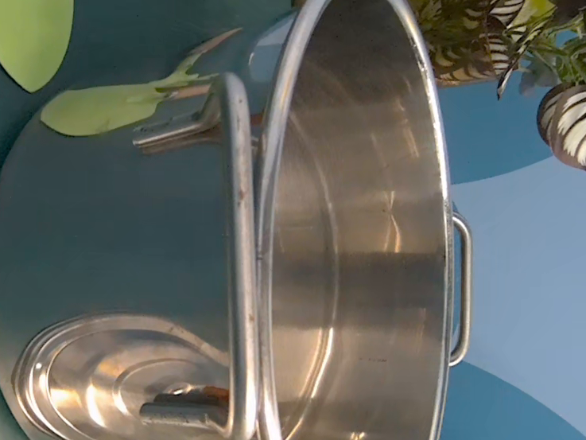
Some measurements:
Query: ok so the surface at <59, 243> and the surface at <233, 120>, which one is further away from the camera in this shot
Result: I'd go with the surface at <59, 243>.
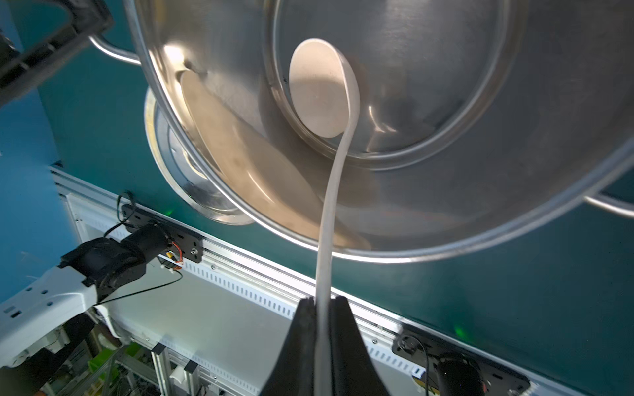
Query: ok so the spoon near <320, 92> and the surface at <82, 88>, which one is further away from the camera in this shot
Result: I'd go with the surface at <82, 88>.
